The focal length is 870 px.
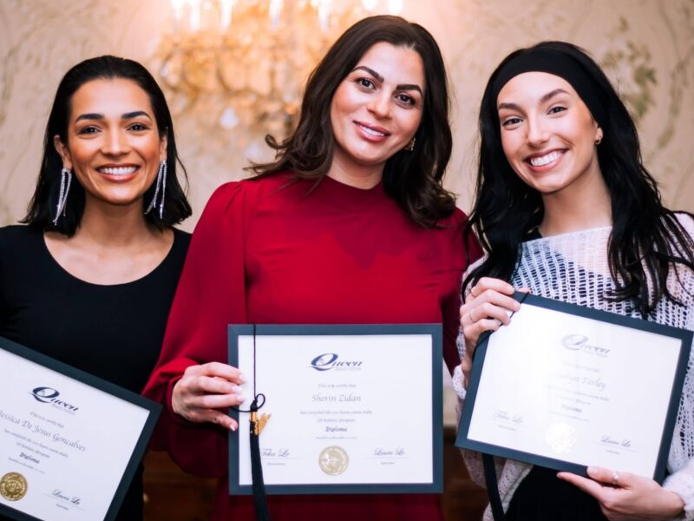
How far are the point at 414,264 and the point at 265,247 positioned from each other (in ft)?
1.15

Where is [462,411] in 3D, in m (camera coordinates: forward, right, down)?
(1.70, 0.23, 0.29)

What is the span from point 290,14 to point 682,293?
228 centimetres

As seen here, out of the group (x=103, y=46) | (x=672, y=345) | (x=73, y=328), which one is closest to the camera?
(x=672, y=345)

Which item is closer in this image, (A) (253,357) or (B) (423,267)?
(A) (253,357)

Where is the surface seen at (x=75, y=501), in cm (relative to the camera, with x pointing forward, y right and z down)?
(182, -57, 50)

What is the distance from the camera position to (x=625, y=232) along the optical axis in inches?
72.9

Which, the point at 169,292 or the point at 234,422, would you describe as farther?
the point at 169,292

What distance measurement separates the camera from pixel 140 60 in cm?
362

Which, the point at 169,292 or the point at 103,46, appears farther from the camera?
the point at 103,46

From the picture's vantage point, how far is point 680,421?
173 centimetres

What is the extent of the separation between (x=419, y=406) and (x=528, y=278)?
388 mm

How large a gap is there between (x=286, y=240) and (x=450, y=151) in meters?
0.51

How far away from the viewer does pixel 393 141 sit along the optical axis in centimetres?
204

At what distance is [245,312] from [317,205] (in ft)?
1.03

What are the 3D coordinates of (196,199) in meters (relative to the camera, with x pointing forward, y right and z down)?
(3.65, -0.63, -0.26)

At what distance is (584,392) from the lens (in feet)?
5.56

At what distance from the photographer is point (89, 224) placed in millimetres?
2172

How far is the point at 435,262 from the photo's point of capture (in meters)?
2.07

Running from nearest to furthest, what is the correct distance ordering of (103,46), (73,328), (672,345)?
1. (672,345)
2. (73,328)
3. (103,46)

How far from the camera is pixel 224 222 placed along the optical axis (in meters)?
2.01

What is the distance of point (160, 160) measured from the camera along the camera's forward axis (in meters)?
2.21

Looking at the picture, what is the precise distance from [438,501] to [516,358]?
18.4 inches
